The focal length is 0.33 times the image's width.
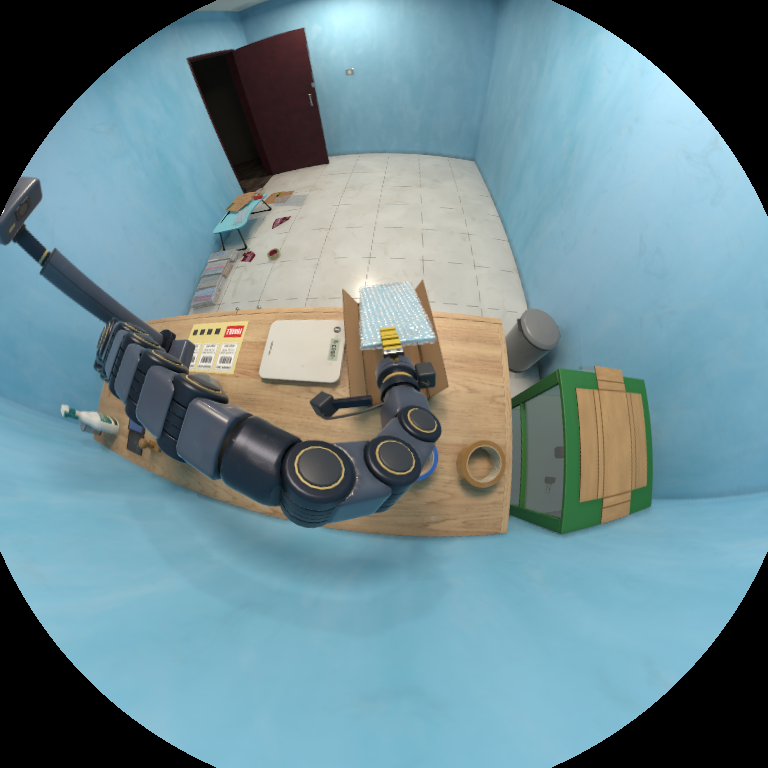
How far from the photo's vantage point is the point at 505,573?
26.8 cm

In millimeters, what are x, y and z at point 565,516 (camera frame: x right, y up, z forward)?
(400, -292, 401)

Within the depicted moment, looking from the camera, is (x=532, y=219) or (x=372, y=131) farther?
(x=372, y=131)

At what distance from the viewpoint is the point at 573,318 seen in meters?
1.036

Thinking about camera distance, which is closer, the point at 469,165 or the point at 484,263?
the point at 484,263

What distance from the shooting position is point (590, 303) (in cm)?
88.3

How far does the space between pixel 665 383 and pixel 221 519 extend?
51.36 inches

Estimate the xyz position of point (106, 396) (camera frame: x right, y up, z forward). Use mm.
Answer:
(-1211, -55, 616)

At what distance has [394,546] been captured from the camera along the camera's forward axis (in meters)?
0.417

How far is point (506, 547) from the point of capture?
381mm

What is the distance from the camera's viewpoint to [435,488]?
1.689 ft

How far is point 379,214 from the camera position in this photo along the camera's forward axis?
191.7 centimetres

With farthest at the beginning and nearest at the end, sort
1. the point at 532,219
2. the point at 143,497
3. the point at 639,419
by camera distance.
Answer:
the point at 532,219 > the point at 639,419 > the point at 143,497

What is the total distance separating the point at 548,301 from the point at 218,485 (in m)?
1.812

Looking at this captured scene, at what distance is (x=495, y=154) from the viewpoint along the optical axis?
1670 mm

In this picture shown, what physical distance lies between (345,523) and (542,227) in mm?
1903

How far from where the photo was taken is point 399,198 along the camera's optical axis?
2.002 meters

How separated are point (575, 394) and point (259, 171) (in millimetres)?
4475

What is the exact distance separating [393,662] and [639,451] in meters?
0.765

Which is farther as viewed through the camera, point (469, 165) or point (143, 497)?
point (469, 165)

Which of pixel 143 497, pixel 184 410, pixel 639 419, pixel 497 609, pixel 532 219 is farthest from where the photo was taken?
pixel 532 219

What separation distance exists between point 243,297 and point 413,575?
203.9 cm

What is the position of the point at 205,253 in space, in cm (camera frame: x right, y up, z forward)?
(-166.9, 122.0, 172.3)
